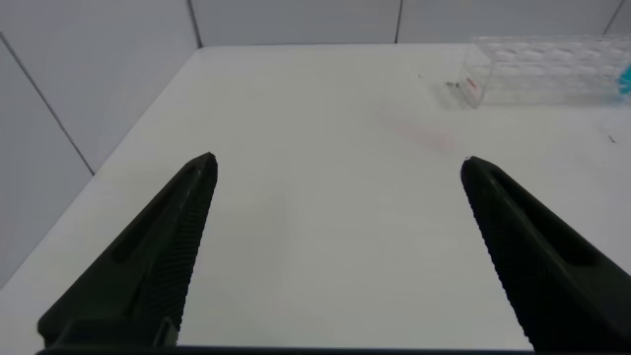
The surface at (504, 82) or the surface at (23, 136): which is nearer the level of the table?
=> It's the surface at (504, 82).
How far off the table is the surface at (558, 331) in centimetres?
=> Its height is 15.8 centimeters.
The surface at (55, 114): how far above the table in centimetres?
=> Its height is 7.8 centimeters.
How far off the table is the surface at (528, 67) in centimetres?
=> It's 3.9 centimeters up.
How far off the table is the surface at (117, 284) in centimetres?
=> Its height is 17.3 centimeters.
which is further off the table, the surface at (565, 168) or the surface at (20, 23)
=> The surface at (20, 23) is higher.
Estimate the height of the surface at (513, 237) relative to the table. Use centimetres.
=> It's 16.2 centimeters up.
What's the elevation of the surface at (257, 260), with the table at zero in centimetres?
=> It's 0.0 centimeters up.
